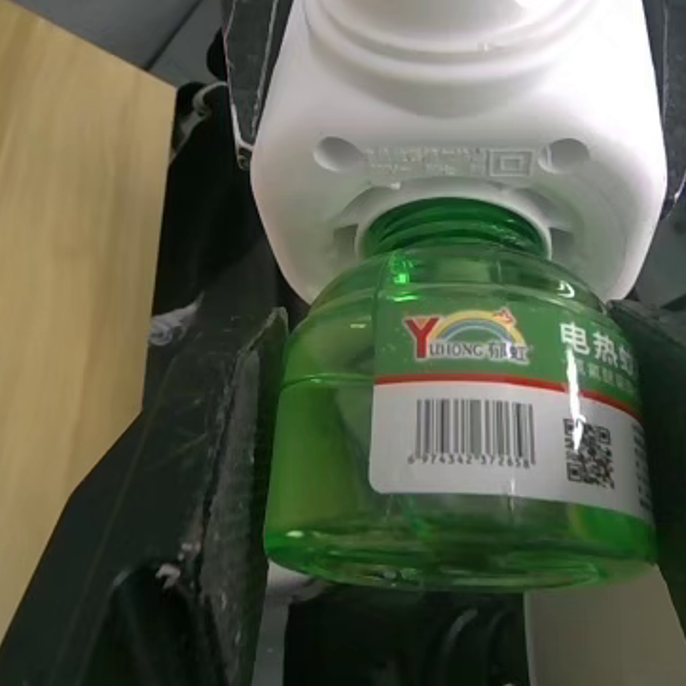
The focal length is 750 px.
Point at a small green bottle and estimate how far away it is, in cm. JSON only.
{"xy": [459, 436], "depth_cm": 6.8}
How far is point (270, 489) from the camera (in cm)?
7.6
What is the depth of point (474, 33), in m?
0.08
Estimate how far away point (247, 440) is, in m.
0.07
